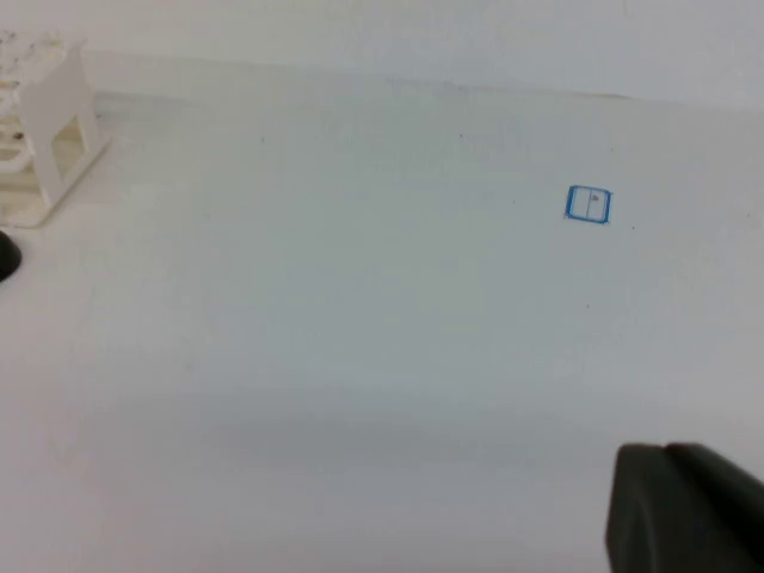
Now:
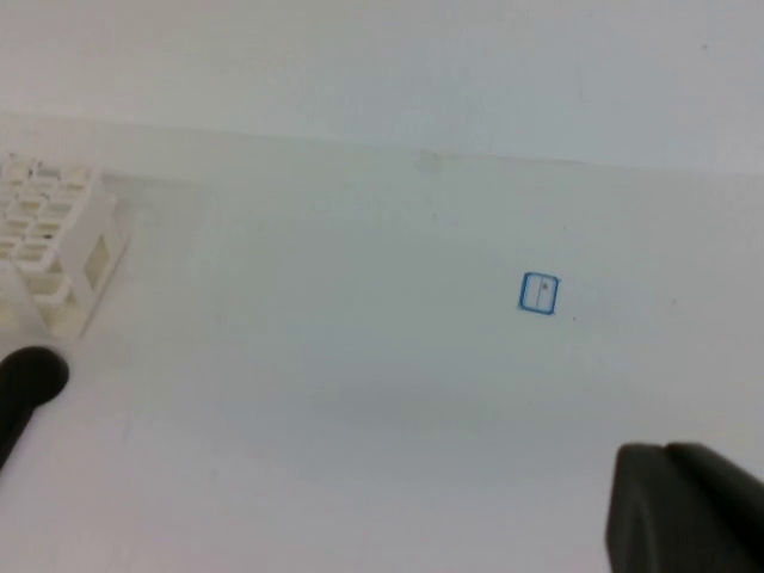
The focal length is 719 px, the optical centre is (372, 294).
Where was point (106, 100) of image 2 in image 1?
[97, 24]
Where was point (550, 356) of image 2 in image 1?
[609, 261]
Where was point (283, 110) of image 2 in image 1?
[291, 35]
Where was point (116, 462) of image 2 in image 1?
[70, 347]
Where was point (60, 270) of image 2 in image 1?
[21, 136]
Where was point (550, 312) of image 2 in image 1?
[604, 221]
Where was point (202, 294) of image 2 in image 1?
[191, 193]
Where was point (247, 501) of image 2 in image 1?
[236, 392]
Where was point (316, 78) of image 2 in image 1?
out of view
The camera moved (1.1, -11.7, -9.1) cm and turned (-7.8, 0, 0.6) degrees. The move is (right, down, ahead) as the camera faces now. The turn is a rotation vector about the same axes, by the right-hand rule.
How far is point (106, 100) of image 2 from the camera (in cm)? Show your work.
In image 1: (97, 24)
Lens distortion: small
With the camera's turn undone = (97, 24) rotated by (7.8, 0, -0.6) degrees = (76, -91)
Disparity in y = -91 - 100 = -191 px
Pixels from centre = -91 - 294 = -385 px
Depth = (focal length * move down - pixels from centre * move ahead) / disparity = (719 * (-11.7) - (-385) * (-9.1)) / (-191) = (-8412.3 - 3503.5) / (-191) = -11915.8 / (-191) = 62.4 cm
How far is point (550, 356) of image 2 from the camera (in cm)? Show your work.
In image 1: (609, 261)
Lens distortion: small
With the camera's turn undone = (609, 261) rotated by (7.8, 0, -0.6) degrees = (612, 159)
Disparity in y = 159 - 356 = -197 px
Pixels from centre = 159 - 294 = -135 px
Depth = (focal length * move down - pixels from centre * move ahead) / disparity = (719 * (-11.7) - (-135) * (-9.1)) / (-197) = (-8412.3 - 1228.5) / (-197) = -9640.8 / (-197) = 48.9 cm
